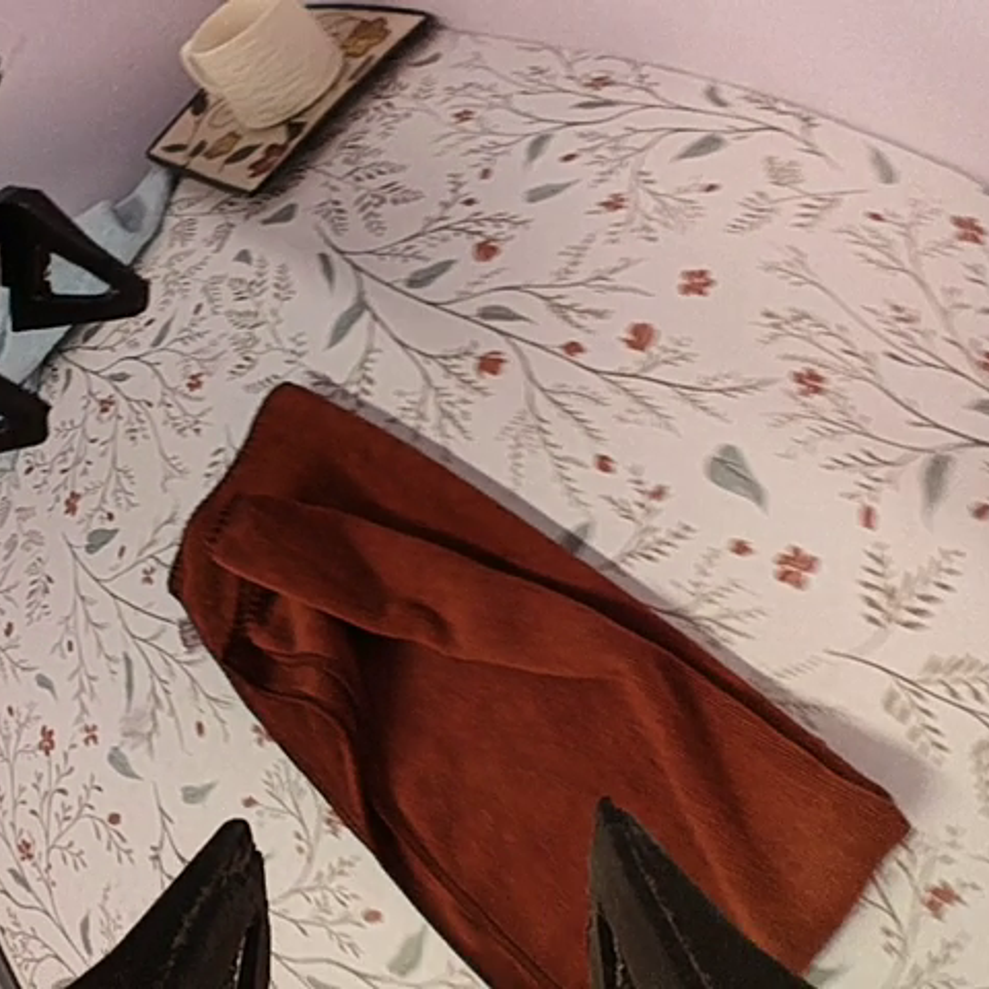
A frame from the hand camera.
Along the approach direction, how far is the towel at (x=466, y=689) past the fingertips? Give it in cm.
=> Estimated 15.2 centimeters.
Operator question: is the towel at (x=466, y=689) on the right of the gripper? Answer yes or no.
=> yes
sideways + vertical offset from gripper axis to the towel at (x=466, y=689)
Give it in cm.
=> Shift 1.9 centimeters right and 10.2 centimeters down.
